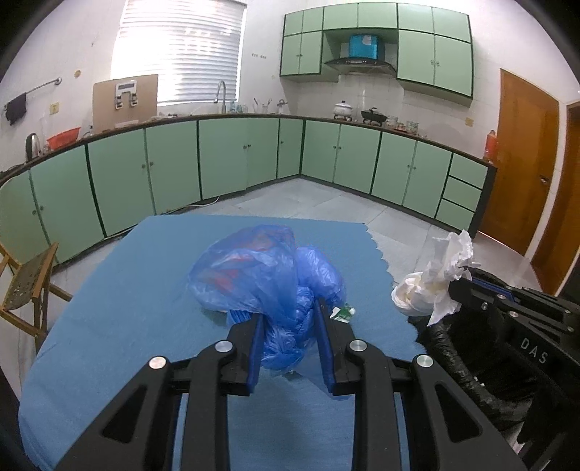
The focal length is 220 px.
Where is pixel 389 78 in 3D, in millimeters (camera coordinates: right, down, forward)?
(1141, -1935, 1810)

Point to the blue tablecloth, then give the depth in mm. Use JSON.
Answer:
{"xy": [127, 326], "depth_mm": 227}

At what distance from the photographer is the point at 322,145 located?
89.08 inches

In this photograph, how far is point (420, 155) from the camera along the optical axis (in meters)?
1.64

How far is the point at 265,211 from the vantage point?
1759mm

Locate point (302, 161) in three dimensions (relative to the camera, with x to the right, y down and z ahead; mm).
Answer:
(150, -1018, 2517)

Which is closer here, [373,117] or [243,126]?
[243,126]

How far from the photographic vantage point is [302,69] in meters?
2.03

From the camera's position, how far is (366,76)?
6.443 ft

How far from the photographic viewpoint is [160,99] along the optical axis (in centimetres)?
141.7

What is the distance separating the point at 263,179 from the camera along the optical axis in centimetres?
217.8

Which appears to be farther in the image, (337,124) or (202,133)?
(337,124)

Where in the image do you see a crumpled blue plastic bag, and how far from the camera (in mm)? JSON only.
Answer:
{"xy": [268, 279], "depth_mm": 101}

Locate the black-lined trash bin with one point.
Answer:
(471,362)

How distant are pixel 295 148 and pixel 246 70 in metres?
1.14

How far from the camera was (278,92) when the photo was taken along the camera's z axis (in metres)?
2.37

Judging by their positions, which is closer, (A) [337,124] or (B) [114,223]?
(B) [114,223]

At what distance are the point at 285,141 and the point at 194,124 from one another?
42.20 inches

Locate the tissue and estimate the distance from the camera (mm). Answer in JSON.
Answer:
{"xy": [435, 279], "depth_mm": 136}

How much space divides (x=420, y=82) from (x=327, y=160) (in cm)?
135.5

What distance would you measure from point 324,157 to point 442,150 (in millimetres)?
1264
